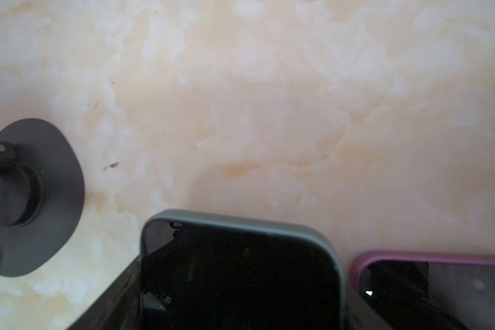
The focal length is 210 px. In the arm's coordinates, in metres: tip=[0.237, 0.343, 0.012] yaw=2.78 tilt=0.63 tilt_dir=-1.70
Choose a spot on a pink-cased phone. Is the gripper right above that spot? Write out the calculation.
Pink-cased phone: pixel (375, 256)
Going straight down, the gripper lands at: (230, 257)
Error right in the picture ≈ 0.062 m
Error up in the picture ≈ 0.008 m
Picture right, in the arm's axes = (cos(yaw), sin(yaw)) = (cos(2.78), sin(2.78)) = (-0.935, 0.354)
Picture up, in the arm's axes = (-sin(yaw), cos(yaw)) = (-0.354, -0.935)
Move = error right × picture right + error up × picture up = 0.062 × (-0.935, 0.354) + 0.008 × (-0.354, -0.935) = (-0.061, 0.014) m
New position = tip + move = (0.237, 0.343) + (-0.061, 0.014) = (0.176, 0.357) m
Length of the move = √((-0.061)² + 0.014²) = 0.063 m
Lined up (within 0.02 m)? 0.063 ≥ 0.02, so no
